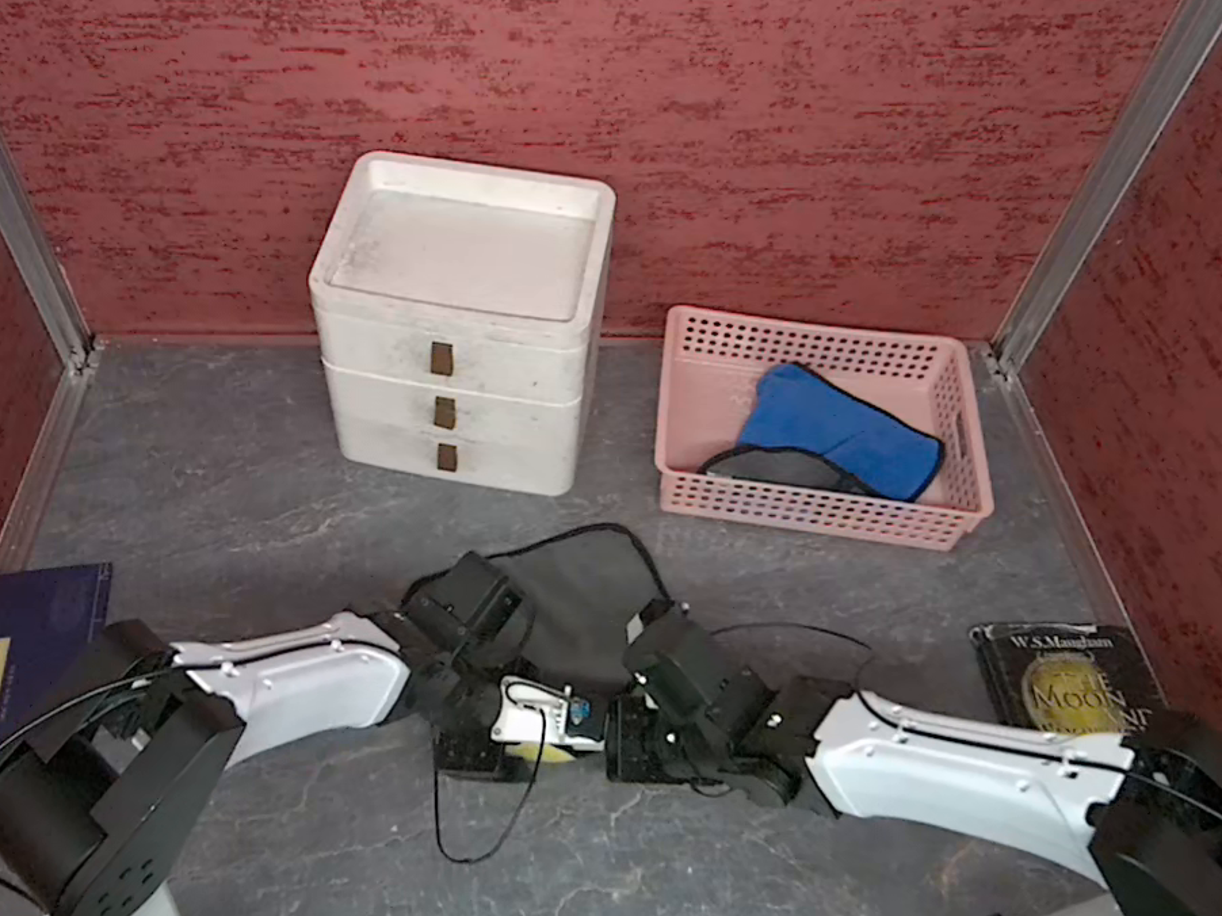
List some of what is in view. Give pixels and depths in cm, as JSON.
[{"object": "blue grey dishcloth", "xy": [802, 427], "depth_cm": 114.1}, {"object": "white three-drawer storage unit", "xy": [459, 302], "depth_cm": 92.7}]
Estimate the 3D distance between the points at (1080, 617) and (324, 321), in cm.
81.6
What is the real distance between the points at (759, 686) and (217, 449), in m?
0.688
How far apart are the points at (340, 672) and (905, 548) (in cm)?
69.0
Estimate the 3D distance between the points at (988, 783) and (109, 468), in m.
0.935
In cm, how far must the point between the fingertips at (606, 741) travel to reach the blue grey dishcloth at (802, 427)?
46.3
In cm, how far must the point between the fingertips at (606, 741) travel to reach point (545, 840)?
9.9
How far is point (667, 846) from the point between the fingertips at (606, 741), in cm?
10.0
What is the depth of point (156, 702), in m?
0.516
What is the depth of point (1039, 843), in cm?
50.8
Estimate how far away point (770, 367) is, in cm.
119.5
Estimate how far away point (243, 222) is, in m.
1.128
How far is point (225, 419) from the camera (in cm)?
115.9
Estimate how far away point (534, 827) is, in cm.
86.2
